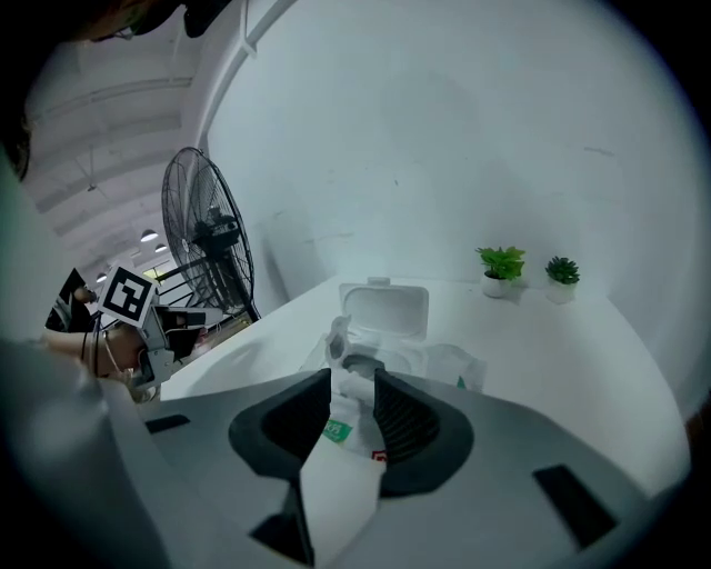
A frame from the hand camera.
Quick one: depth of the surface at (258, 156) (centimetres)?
59.3 cm
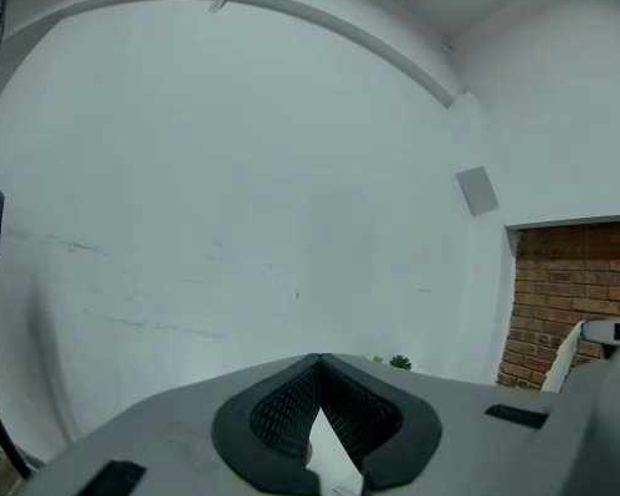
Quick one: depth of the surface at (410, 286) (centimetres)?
55.9 cm
